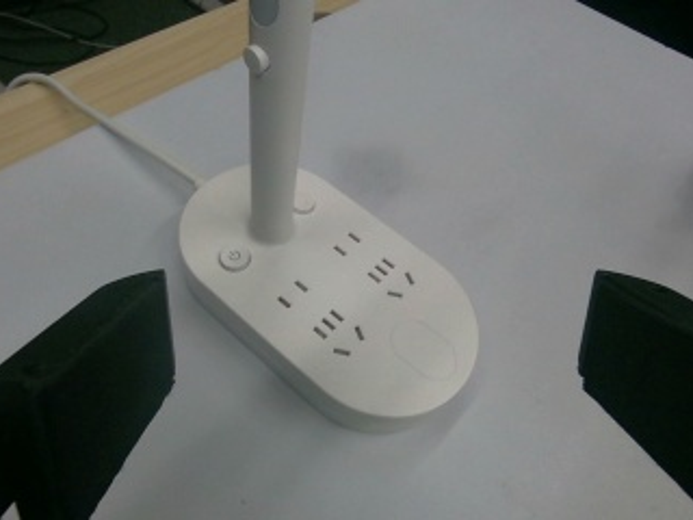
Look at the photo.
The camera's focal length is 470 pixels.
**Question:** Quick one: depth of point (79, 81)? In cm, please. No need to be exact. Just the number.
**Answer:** 37

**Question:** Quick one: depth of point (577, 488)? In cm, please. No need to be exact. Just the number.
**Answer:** 24

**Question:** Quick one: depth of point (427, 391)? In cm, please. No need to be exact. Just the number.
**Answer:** 22

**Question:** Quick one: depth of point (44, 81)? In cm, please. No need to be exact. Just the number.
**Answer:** 36

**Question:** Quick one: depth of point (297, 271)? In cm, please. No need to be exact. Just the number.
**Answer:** 25

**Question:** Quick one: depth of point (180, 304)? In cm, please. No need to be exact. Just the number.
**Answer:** 26

